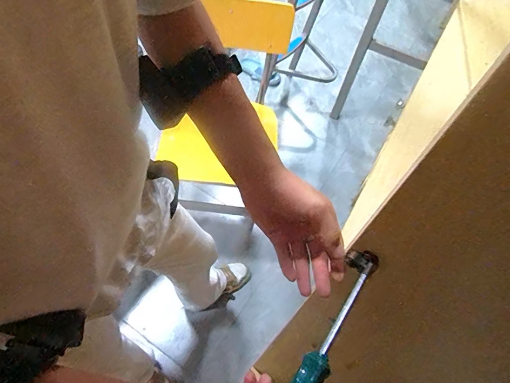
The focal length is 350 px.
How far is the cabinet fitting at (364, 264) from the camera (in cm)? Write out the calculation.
Edge pixels: (345, 261), (379, 261)
True span ≈ 3.4 cm
Apparent span = 379 - 345 = 34 px
Depth = focal length * true span / apparent span = 350 * 3.4 / 34 = 35.0 cm
